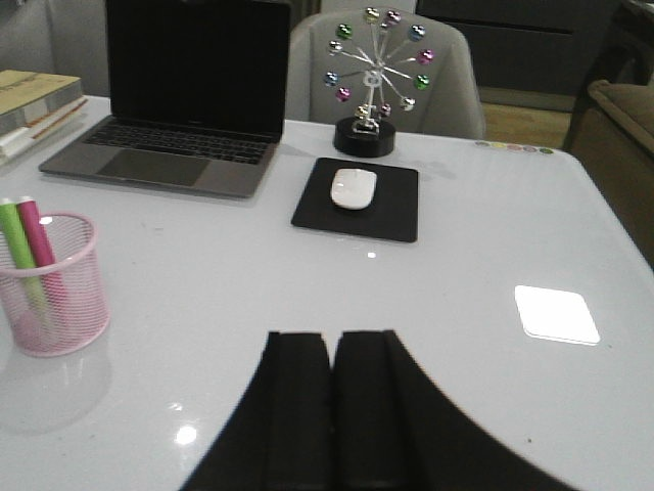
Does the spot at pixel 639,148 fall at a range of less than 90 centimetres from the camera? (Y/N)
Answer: N
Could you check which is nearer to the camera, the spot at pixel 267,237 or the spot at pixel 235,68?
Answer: spot at pixel 267,237
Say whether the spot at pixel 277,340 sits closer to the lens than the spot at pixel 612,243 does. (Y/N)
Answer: Y
